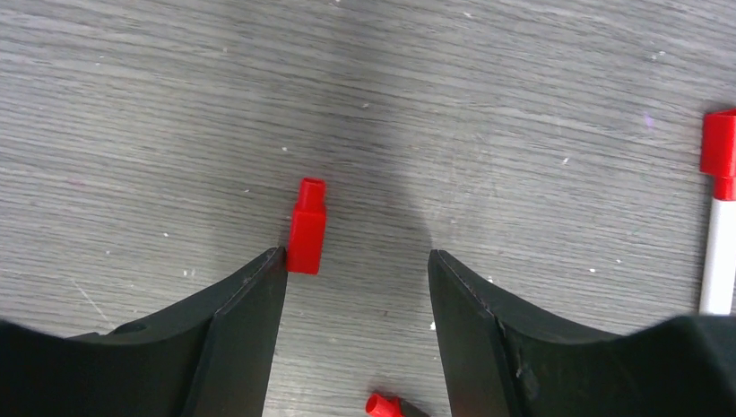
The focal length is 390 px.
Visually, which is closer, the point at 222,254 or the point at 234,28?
the point at 234,28

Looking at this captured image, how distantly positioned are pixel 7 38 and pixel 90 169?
0.046 m

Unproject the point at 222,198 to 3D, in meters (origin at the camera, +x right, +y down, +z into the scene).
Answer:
(-0.054, -0.004, 0.143)

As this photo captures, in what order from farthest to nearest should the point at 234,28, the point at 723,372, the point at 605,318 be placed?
the point at 605,318, the point at 234,28, the point at 723,372

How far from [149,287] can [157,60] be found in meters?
0.085

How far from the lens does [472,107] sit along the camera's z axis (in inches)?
5.54

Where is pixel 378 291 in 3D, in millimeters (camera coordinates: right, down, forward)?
(4, 34, 159)

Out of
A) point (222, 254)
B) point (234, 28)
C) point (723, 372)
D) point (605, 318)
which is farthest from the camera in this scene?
point (605, 318)

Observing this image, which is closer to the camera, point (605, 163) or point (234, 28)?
point (234, 28)

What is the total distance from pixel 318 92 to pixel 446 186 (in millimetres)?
58

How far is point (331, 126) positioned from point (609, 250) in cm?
12.6

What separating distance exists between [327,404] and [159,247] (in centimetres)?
10.0

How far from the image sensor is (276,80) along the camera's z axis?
0.132m

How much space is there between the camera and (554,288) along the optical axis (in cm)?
16.6

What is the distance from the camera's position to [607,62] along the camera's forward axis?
0.140 metres

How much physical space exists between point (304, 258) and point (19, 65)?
4.43 inches

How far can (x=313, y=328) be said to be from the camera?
0.162 m

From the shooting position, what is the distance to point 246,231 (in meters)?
0.147

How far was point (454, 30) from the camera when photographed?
13.3 cm

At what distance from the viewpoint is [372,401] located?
170 mm

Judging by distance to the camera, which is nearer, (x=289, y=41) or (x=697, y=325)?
(x=697, y=325)

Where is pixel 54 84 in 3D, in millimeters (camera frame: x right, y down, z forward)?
(-104, -41, 127)

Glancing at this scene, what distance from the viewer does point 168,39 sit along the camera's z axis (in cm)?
12.6
